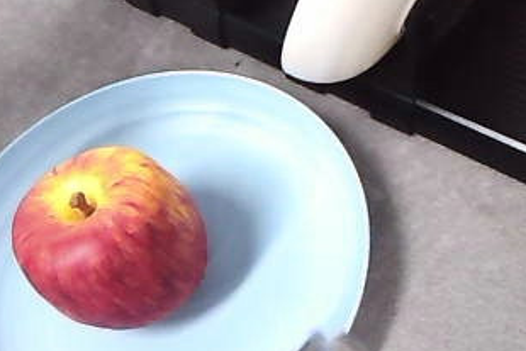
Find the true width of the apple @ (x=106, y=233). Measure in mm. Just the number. 75
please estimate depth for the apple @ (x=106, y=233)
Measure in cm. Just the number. 28.5
